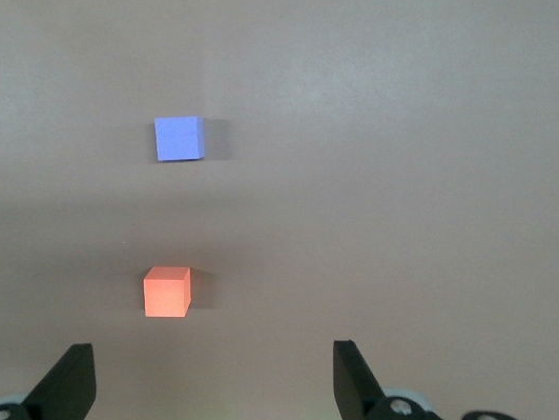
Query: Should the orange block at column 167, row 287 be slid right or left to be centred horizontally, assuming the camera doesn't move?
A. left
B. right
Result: B
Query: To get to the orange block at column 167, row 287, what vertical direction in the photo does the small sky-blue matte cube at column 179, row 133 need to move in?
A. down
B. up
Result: A
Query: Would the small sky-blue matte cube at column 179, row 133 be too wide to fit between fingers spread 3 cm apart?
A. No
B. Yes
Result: B
